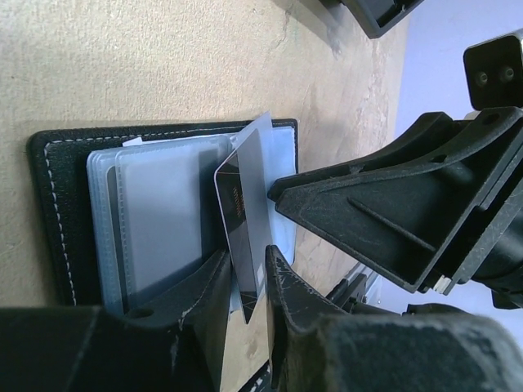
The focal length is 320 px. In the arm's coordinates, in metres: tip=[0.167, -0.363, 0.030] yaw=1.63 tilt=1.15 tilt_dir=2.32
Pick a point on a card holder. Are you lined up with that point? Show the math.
Card holder: at (61, 212)
Going straight down, the gripper lands at: (241, 250)
Gap right in the picture ≈ -0.073 m
Gap up in the picture ≈ 0.034 m
Picture right, in the arm's axes = (cos(yaw), sin(yaw)) = (cos(1.63), sin(1.63)) = (-0.059, 0.998)
Picture up, in the arm's axes = (-sin(yaw), cos(yaw)) = (-0.998, -0.059)
Move = gap right * picture right + gap up * picture up = -0.073 * (-0.059, 0.998) + 0.034 * (-0.998, -0.059) = (-0.030, -0.075) m
New position = tip + move = (0.167, -0.363) + (-0.030, -0.075) = (0.137, -0.438) m
Length of the move = sqrt((-0.030)^2 + (-0.075)^2) = 0.081 m
Lined up (within 0.02 m)? 0.081 >= 0.02, so no
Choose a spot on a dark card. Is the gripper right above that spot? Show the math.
Dark card: at (233, 204)
Going straight down, the gripper lands at: (241, 250)
Gap right in the picture ≈ -0.008 m
Gap up in the picture ≈ 0.024 m
Picture right, in the arm's axes = (cos(yaw), sin(yaw)) = (cos(1.63), sin(1.63)) = (-0.059, 0.998)
Picture up, in the arm's axes = (-sin(yaw), cos(yaw)) = (-0.998, -0.059)
Move = gap right * picture right + gap up * picture up = -0.008 * (-0.059, 0.998) + 0.024 * (-0.998, -0.059) = (-0.023, -0.009) m
New position = tip + move = (0.167, -0.363) + (-0.023, -0.009) = (0.144, -0.372) m
Length of the move = sqrt((-0.023)^2 + (-0.009)^2) = 0.025 m
Lined up (within 0.02 m)? 0.025 >= 0.02, so no
